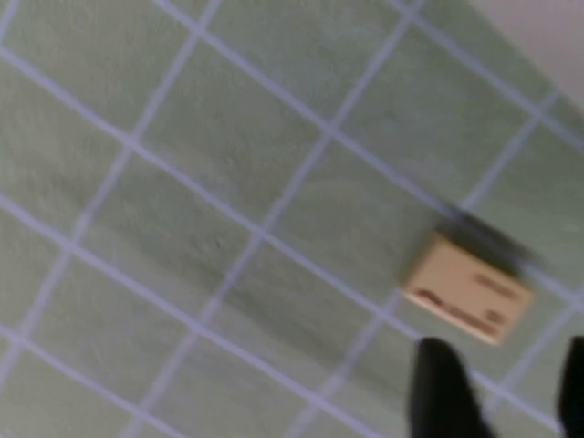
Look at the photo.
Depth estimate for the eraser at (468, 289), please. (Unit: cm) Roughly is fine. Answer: I'd estimate 18cm.
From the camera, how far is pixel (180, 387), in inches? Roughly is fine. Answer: Close to 8in.
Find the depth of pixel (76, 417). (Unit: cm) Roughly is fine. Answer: About 21cm from the camera.
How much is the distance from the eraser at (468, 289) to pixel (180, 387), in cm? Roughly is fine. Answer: roughly 11cm
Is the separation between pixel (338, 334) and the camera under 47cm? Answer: Yes
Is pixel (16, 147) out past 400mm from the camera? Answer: No
